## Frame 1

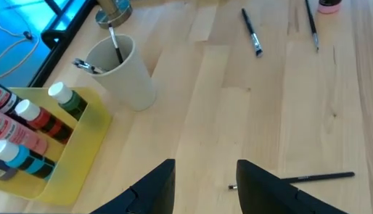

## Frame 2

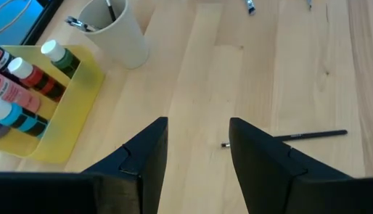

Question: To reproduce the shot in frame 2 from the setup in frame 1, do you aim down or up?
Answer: down

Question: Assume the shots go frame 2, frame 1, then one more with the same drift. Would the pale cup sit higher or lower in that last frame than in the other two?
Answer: lower

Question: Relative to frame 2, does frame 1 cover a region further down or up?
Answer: up

